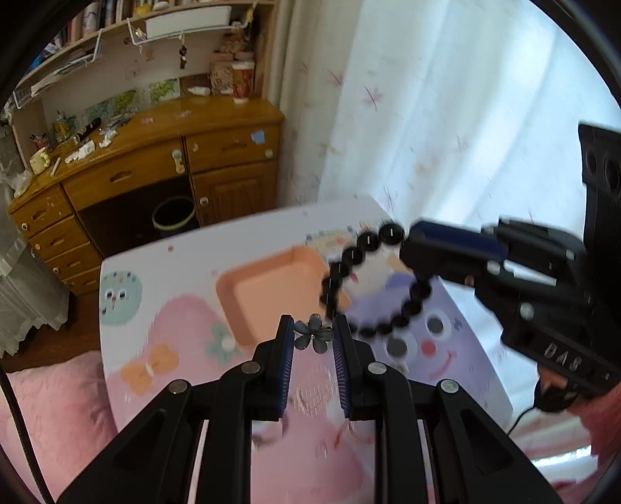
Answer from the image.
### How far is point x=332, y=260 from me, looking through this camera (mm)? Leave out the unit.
456

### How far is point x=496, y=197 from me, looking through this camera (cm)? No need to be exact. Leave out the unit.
28

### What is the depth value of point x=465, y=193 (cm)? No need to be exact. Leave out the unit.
36

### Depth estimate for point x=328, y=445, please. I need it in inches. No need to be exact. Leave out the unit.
10

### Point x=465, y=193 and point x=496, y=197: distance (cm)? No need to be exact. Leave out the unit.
8

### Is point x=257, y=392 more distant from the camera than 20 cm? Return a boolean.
False

